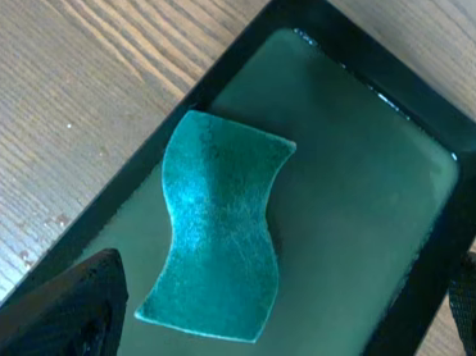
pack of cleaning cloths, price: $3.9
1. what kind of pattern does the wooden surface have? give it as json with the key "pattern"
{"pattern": "streaky wood grain lines"}
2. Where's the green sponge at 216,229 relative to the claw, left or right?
left
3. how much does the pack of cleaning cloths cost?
$3.9
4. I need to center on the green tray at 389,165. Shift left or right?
right
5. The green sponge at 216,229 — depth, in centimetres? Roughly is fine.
approximately 22 centimetres
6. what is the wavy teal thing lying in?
it's lying in a dark green tray with a black rim.
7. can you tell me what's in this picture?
a wavy teal sponge sits in a dark tray on a wooden surface, with bits of dark gripper fingers at the edges.
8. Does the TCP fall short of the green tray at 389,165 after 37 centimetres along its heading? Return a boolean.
false
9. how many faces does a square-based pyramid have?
a square-based pyramid has five faces.
